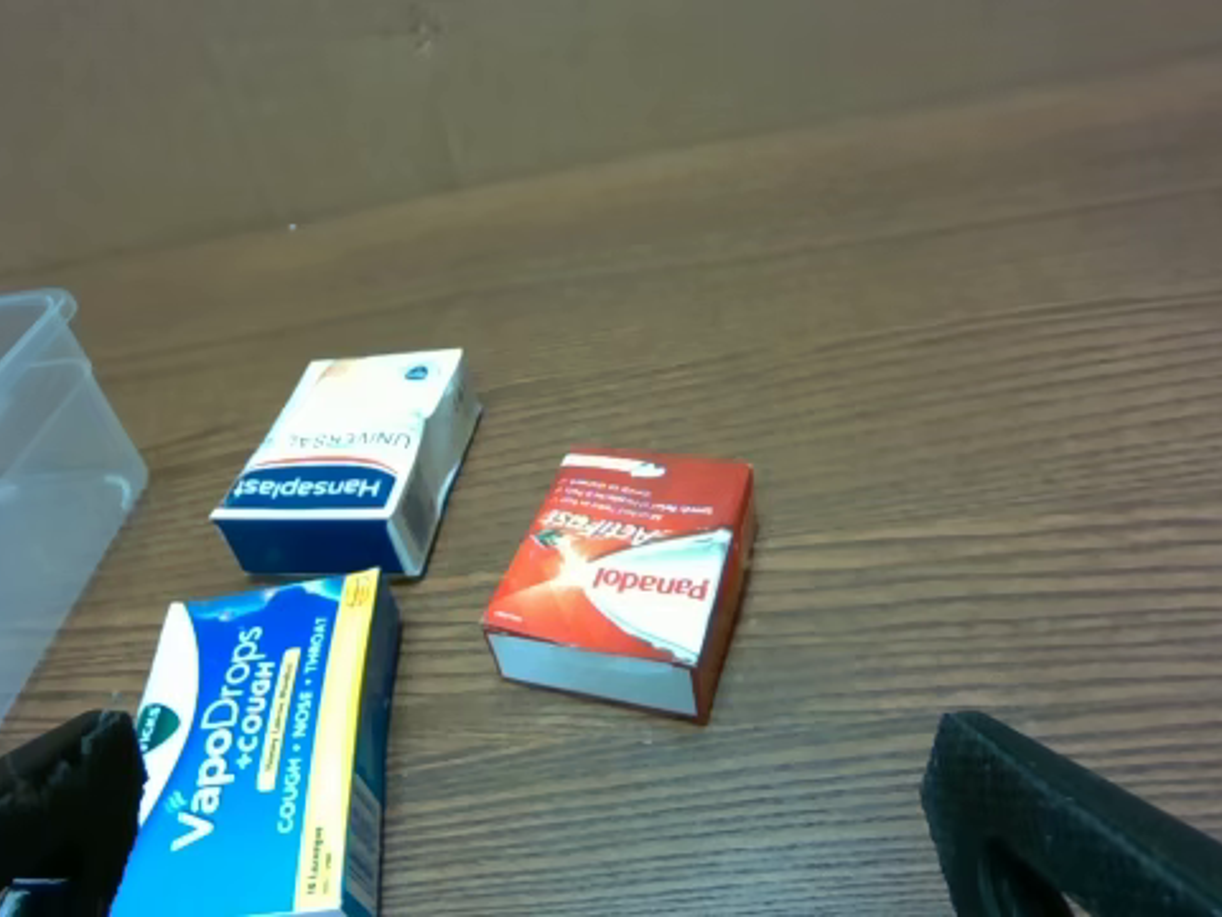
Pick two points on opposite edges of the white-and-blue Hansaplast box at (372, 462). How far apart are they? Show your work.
True span ≈ 8.9 cm
Edge pixels: (249, 460), (462, 464)
Span in the image = √((462 - 249)² + (464 - 460)²) = 213 px
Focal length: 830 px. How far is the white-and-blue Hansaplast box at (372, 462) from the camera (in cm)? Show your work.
Depth = focal length × true span / span in the image = 830 × 8.9 / 213 = 34.7 cm
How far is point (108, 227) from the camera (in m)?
0.649
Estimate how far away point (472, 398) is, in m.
0.387
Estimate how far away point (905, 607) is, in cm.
27.2
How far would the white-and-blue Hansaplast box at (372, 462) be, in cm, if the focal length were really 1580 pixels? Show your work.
Depth = focal length × true span / span in the image = 1580 × 8.9 / 213 = 66.0 cm
